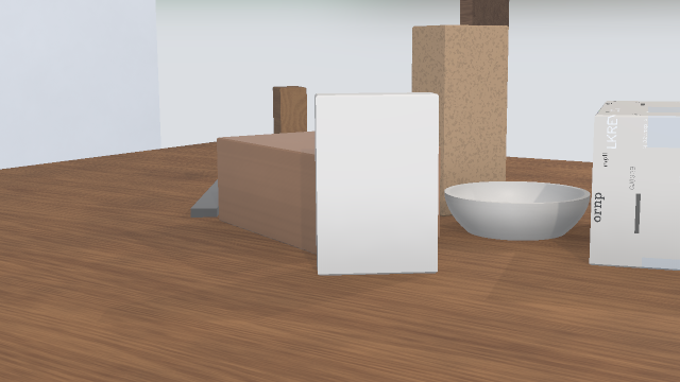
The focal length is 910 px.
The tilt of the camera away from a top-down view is 81 deg.
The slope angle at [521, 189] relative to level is 77 deg.
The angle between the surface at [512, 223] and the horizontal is 60 deg.
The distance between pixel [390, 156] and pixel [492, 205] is 3 inches.
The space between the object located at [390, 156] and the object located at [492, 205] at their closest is 2 inches.
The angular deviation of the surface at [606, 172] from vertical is 0 deg.
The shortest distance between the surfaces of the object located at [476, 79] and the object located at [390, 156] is 5 inches.
